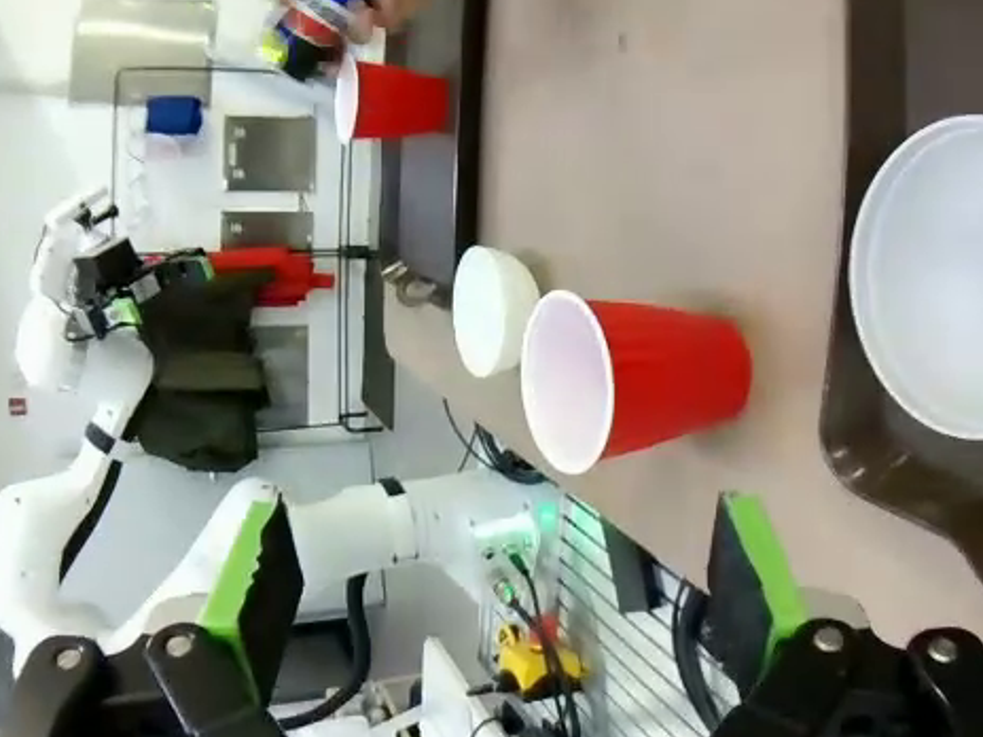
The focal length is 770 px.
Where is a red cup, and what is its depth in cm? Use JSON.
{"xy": [621, 378], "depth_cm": 36.5}
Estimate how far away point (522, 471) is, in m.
0.96
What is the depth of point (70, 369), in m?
0.80
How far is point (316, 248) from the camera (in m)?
4.03
